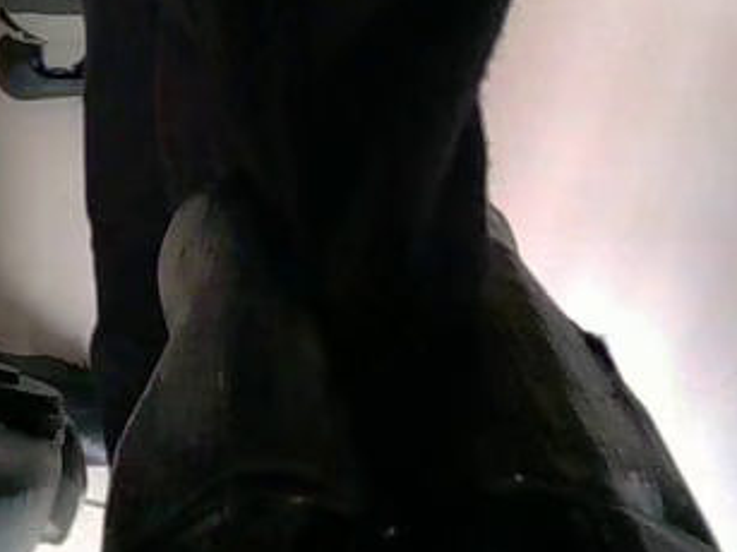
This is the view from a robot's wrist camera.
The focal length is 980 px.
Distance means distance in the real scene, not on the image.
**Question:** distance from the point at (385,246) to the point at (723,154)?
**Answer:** My estimate is 769 mm.

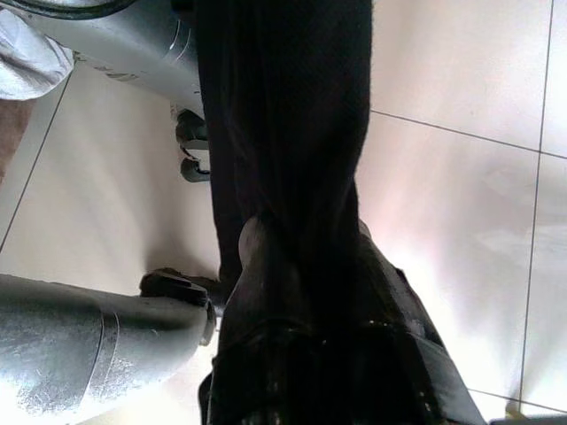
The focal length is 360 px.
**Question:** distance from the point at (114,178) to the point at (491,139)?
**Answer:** My estimate is 816 mm.

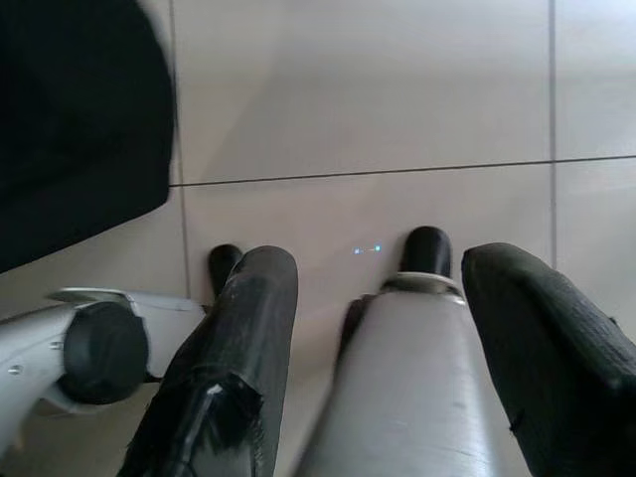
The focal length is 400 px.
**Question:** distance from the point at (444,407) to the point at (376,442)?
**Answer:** My estimate is 29 mm.

